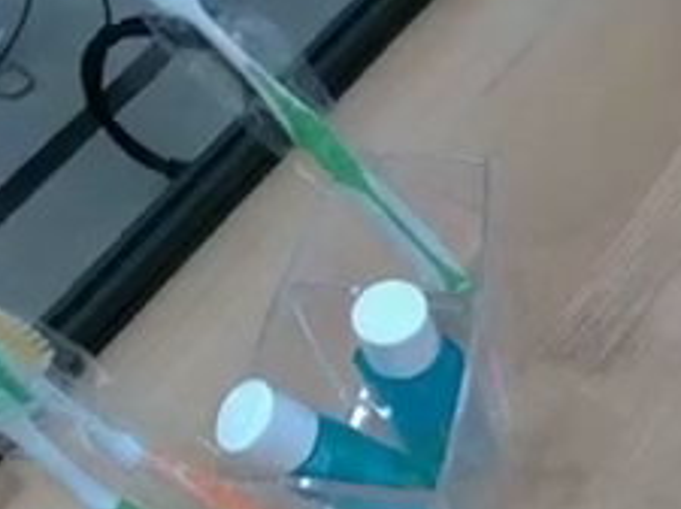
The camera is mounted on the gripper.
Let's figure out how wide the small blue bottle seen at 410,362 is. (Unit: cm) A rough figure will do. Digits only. 3
